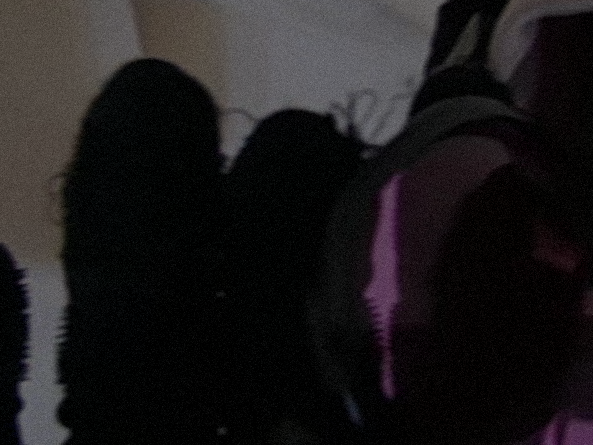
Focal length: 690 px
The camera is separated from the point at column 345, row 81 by 0.641 m.
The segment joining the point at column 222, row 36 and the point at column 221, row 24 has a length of 0.009 m.
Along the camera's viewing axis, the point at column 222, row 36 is 0.532 m out.
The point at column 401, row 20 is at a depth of 0.706 m.
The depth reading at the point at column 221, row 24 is 0.531 m.
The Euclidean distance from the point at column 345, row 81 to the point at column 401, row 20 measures 0.119 m.
